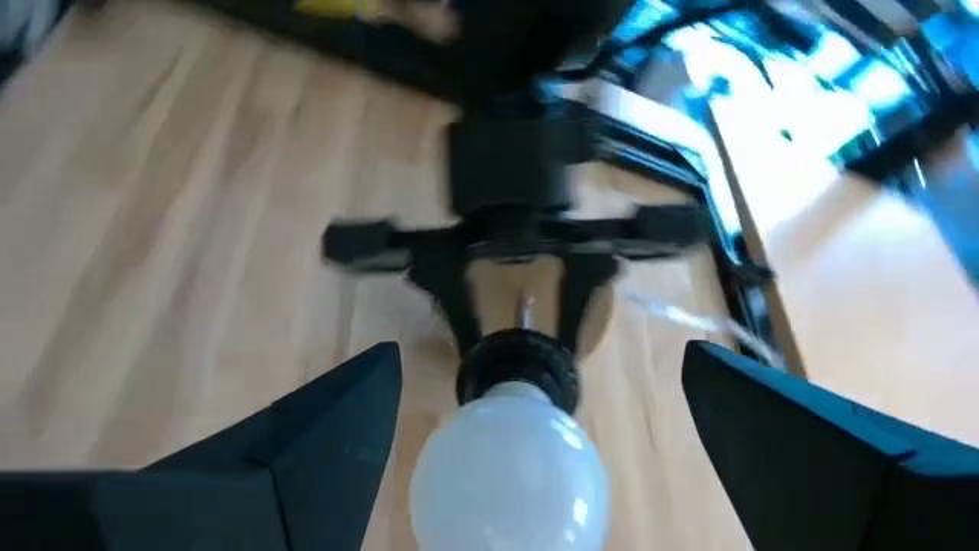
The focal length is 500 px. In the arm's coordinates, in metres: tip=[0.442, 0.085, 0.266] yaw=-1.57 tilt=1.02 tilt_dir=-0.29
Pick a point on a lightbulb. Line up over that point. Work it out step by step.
Lightbulb: at (505, 469)
Going straight down, the gripper lands at: (470, 419)
Error right in the image ≈ 0.008 m
Error up in the image ≈ -0.014 m
Image right, in the arm's axes = (cos(yaw), sin(yaw)) = (cos(-1.57), sin(-1.57)) = (0.001, -1.000)
Image up, in the arm's axes = (-sin(yaw), cos(yaw)) = (1.000, 0.001)
Move = error right · image right + error up · image up = 0.008 · (0.001, -1.000) + (-0.014) · (1.000, 0.001) = (-0.014, -0.008) m
New position = tip + move = (0.442, 0.085) + (-0.014, -0.008) = (0.428, 0.077) m
Length of the move = √((-0.014)² + (-0.008)²) = 0.016 m
Lined up before moving (within 0.02 m)? 0.016 < 0.02, so yes
